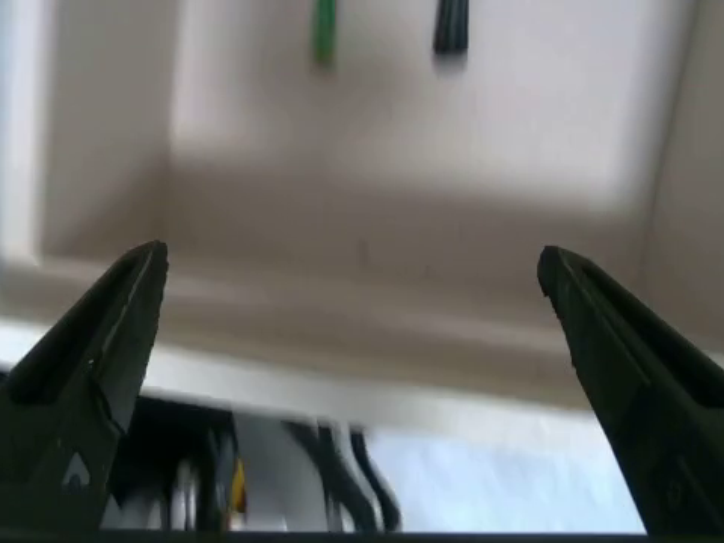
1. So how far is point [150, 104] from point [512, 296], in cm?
It's about 26.5 cm.
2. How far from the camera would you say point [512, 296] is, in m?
Approximately 0.344 m.
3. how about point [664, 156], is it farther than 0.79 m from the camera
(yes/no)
no
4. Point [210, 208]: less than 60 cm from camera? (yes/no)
yes
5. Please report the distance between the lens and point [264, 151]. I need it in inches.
Looks like 13.1 in.
